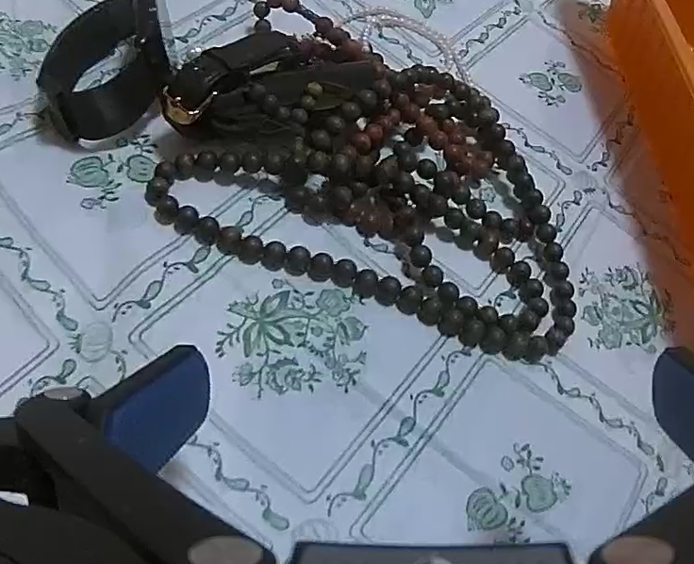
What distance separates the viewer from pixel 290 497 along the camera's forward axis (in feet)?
0.634

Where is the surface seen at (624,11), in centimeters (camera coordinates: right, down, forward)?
(14.7, -14.3, 33.5)

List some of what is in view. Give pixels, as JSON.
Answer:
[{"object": "black watch band", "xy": [106, 76]}]

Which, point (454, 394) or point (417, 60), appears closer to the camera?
point (454, 394)

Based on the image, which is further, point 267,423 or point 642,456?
point 642,456

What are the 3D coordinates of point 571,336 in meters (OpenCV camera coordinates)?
(0.081, 0.021, 0.248)

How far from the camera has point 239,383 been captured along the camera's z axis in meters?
0.208

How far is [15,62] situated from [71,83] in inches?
1.27

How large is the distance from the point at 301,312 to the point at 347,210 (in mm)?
43

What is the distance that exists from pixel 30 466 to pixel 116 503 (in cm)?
2.5

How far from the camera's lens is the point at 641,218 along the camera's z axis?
0.291 m

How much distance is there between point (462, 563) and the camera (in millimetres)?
64

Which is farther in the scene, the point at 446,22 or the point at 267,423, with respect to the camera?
the point at 446,22

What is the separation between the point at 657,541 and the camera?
0.063 m

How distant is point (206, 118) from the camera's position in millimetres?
239

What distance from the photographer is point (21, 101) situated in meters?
0.238

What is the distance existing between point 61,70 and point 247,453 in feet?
0.496

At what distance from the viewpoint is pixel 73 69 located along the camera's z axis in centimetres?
24.4
